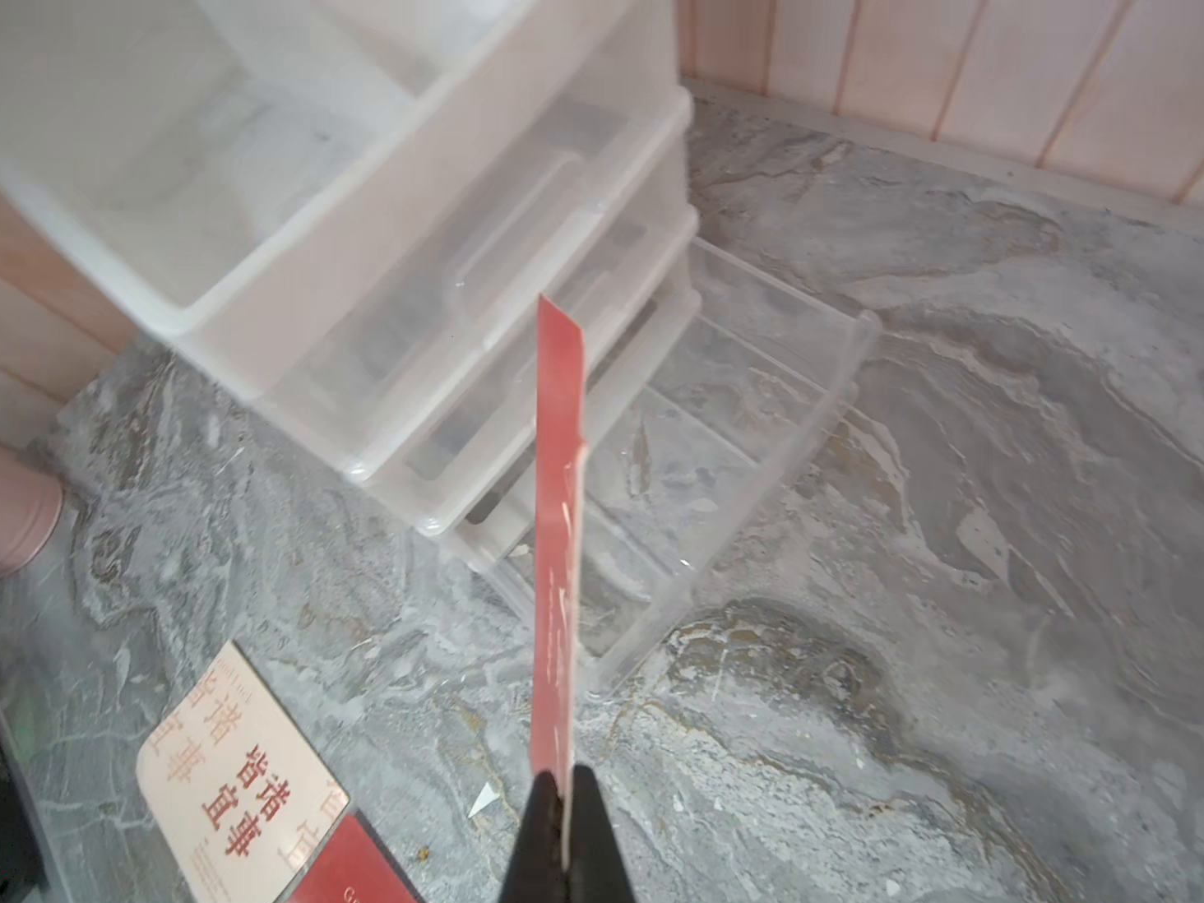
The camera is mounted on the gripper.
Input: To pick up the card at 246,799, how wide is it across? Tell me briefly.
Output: Probably around 0.100 metres.
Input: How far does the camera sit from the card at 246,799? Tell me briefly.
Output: 0.340 metres from the camera.
